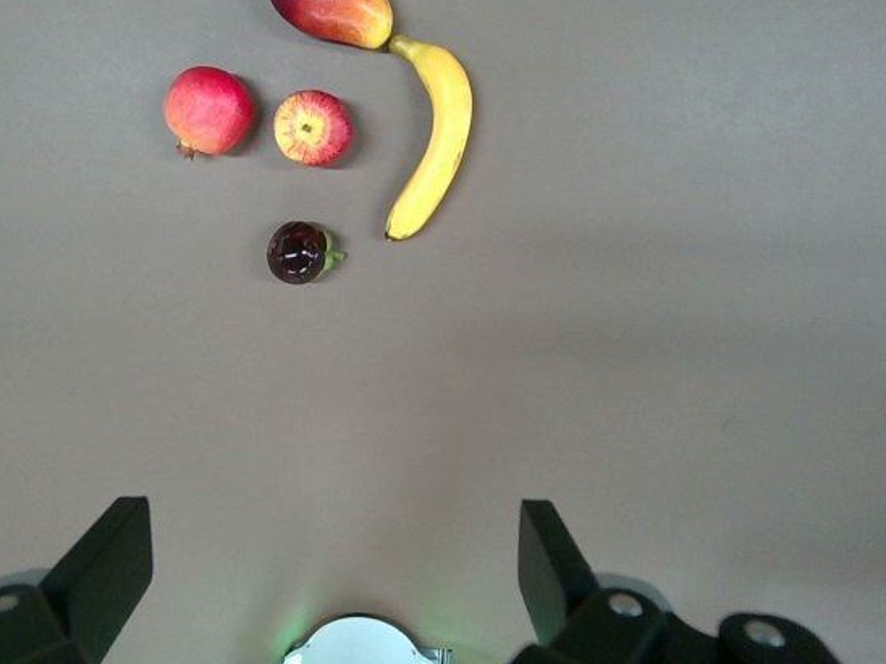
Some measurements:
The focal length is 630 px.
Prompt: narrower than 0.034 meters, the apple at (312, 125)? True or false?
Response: false

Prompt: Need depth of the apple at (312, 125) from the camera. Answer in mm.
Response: around 560 millimeters

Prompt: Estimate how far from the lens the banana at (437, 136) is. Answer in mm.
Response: around 581 millimeters

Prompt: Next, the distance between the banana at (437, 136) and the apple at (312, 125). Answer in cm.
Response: around 11.5 centimeters

